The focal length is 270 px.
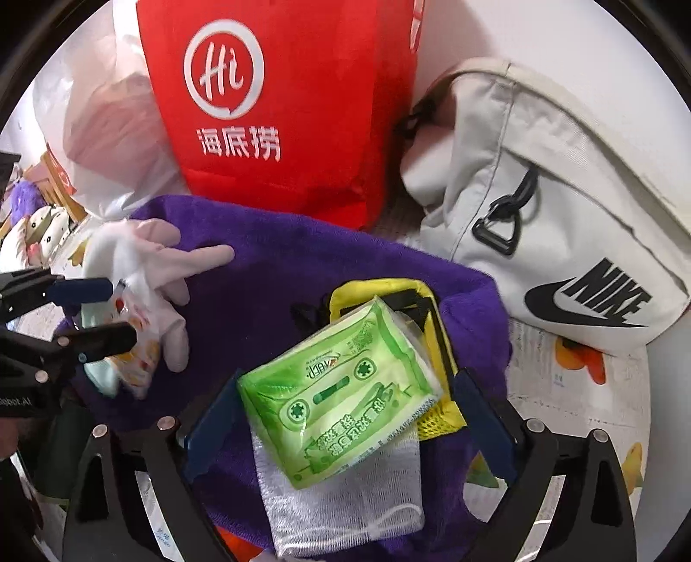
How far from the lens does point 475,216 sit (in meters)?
0.161

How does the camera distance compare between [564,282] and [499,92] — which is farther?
[564,282]

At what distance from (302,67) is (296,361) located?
0.161 meters

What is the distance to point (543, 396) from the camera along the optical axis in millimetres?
162

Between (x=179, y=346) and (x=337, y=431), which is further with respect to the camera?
(x=179, y=346)

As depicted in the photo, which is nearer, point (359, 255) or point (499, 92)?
point (499, 92)

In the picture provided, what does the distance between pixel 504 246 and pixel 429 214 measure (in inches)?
2.94

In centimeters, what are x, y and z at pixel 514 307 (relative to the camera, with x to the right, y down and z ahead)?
(12.8, 1.1, 18.1)

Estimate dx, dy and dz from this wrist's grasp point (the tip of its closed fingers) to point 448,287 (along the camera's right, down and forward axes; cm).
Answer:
(6.6, -4.1, 4.6)

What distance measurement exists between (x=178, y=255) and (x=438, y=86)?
0.225 meters

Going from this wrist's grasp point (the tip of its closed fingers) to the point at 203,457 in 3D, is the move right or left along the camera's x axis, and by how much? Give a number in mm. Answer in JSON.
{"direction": "left", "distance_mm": 46}

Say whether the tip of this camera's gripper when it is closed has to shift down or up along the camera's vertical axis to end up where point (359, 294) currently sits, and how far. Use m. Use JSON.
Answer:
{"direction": "up", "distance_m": 0.036}

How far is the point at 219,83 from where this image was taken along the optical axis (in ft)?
0.428

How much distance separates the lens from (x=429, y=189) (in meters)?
0.182

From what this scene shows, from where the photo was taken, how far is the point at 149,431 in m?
0.057

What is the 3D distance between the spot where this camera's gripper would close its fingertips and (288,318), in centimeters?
7.8

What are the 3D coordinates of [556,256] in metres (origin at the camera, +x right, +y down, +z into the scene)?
(0.134, -0.025, 0.135)

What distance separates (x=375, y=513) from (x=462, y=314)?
0.422 feet

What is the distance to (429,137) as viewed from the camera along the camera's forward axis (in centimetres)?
17.7

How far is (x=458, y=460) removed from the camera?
113 mm

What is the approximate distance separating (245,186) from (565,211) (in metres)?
0.248

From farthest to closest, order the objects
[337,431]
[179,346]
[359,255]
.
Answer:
[359,255], [179,346], [337,431]

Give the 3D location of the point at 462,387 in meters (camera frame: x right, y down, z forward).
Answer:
(0.044, 0.036, 0.093)

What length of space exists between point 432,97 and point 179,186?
0.975 ft

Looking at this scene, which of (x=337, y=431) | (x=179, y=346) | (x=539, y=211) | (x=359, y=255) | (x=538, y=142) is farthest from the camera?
(x=359, y=255)

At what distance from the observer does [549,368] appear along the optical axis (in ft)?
0.574

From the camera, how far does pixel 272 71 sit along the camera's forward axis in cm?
11.9
